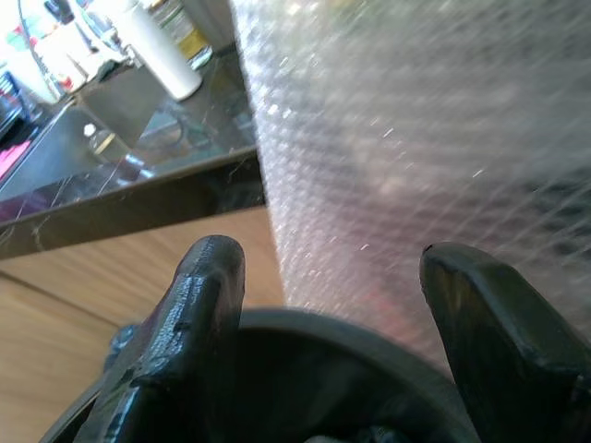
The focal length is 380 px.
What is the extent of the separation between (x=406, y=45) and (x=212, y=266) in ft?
0.28

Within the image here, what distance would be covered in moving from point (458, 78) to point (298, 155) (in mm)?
75

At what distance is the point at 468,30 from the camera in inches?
3.99

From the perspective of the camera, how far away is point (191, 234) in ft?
1.87

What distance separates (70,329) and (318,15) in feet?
3.44

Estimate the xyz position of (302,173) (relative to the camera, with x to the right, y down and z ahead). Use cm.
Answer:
(0.2, -2.2, 17.2)

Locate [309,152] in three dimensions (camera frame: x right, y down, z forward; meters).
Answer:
(0.005, -0.029, 0.160)

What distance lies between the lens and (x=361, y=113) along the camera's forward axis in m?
0.13

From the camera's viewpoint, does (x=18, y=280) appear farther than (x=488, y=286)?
Yes

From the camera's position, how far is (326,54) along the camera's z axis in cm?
12.3

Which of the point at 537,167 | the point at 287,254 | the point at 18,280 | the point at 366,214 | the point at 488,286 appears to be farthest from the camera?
the point at 18,280

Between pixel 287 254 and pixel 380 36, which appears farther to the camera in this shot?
pixel 287 254

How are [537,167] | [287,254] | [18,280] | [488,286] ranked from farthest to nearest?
[18,280]
[287,254]
[537,167]
[488,286]

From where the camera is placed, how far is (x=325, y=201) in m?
0.17

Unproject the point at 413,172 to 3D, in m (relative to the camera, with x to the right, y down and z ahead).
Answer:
(0.041, -0.017, 0.134)

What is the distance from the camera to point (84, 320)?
3.080 ft

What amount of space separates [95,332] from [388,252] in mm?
996

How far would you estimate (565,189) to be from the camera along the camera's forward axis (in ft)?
0.36

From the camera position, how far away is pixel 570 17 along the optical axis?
0.286ft

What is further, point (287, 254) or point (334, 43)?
point (287, 254)

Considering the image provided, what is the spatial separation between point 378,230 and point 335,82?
6.5 cm

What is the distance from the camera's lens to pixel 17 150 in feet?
3.04

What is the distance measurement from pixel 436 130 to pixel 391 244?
0.185 ft
